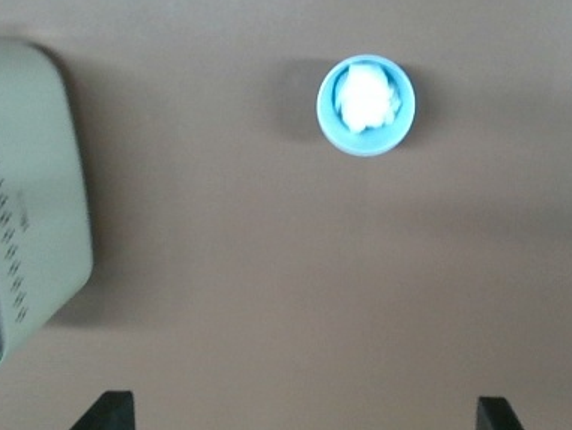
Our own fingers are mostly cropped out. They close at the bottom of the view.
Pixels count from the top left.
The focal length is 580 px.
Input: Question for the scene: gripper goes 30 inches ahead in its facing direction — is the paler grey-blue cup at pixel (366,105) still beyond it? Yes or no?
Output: No.
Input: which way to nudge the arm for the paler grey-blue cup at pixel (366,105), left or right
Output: Right.
